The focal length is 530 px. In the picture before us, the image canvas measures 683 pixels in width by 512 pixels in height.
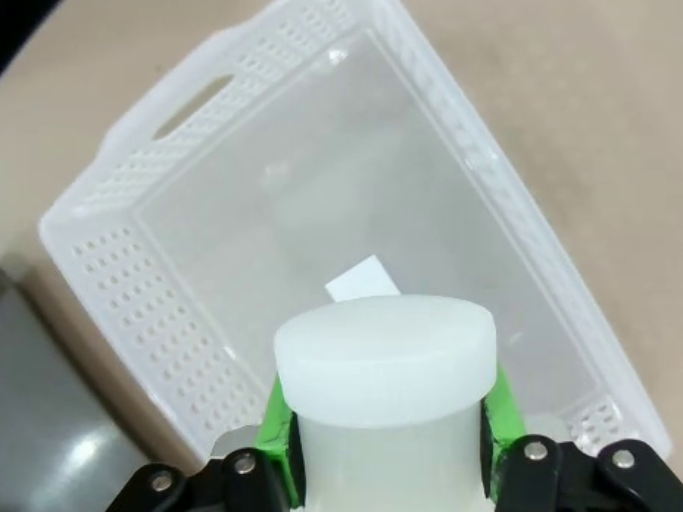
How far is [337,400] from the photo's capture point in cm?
11.3

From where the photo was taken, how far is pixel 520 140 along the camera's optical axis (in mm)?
276

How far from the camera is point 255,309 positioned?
32.2 cm

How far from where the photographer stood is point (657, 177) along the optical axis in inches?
10.46

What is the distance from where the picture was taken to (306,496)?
122mm

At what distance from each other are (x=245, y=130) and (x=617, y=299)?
0.239 metres

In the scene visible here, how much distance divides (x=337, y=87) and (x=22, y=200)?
0.238 m

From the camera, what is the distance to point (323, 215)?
0.993 feet

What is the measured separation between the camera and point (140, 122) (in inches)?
8.99

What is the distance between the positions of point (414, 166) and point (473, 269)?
0.067 meters

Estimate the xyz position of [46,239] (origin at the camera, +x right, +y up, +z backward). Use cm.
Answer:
(-15.6, 0.9, -25.2)

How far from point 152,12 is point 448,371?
0.289 meters

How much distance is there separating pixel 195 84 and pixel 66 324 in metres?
0.220

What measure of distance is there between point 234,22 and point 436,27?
0.379 ft

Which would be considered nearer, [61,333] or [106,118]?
[106,118]

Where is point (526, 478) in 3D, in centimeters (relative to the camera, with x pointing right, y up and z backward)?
(3.5, -4.3, -9.2)

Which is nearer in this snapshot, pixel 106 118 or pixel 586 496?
pixel 586 496

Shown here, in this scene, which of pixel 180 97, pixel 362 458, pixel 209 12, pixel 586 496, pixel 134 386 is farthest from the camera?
pixel 134 386

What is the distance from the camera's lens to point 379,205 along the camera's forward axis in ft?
0.972

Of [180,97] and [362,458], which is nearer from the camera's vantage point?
[362,458]

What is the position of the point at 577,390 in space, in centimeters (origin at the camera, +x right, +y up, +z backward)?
(14.5, -8.3, -29.9)

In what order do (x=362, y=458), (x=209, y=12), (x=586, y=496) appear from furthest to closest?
(x=209, y=12) → (x=362, y=458) → (x=586, y=496)

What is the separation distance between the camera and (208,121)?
27.9cm
